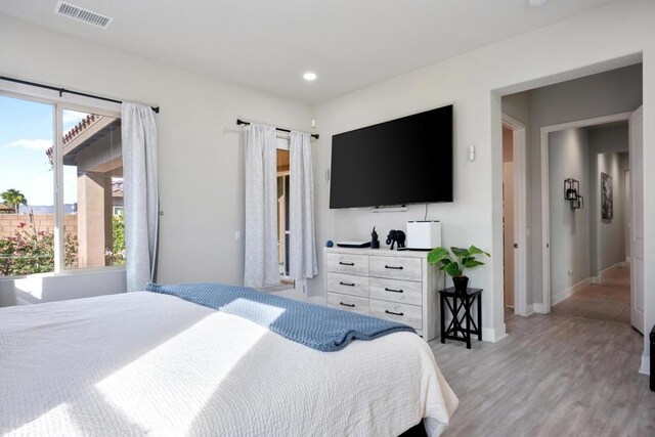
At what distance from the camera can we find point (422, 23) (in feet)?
10.2

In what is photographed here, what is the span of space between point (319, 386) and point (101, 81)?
11.3 feet

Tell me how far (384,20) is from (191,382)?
300 centimetres

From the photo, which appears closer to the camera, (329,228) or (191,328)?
(191,328)

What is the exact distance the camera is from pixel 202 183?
4012mm

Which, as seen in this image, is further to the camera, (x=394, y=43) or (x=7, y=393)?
(x=394, y=43)

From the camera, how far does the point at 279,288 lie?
4.73 meters

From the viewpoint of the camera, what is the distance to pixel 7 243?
298 centimetres

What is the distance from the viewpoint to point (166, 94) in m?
3.77

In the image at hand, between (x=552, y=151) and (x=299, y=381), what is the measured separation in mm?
5142

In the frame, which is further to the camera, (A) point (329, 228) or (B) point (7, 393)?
(A) point (329, 228)

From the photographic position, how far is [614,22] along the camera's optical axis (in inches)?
112

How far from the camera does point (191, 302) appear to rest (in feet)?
7.25

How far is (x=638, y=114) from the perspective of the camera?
3510mm

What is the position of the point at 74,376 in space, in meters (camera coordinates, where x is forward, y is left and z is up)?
(1.14, 0.77, -0.48)

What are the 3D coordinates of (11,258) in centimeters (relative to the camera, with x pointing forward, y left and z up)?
(300, 253, -32)

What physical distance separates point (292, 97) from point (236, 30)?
172 centimetres

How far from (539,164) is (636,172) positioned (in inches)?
43.1

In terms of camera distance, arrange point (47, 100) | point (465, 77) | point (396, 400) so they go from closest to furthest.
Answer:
point (396, 400), point (47, 100), point (465, 77)

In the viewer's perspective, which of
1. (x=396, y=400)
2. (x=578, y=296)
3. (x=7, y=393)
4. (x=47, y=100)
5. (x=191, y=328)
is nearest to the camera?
(x=7, y=393)

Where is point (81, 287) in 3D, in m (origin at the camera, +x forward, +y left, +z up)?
(3.26, 2.13, -0.59)

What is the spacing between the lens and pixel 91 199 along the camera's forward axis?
3406 mm

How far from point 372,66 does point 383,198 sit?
1.41 metres
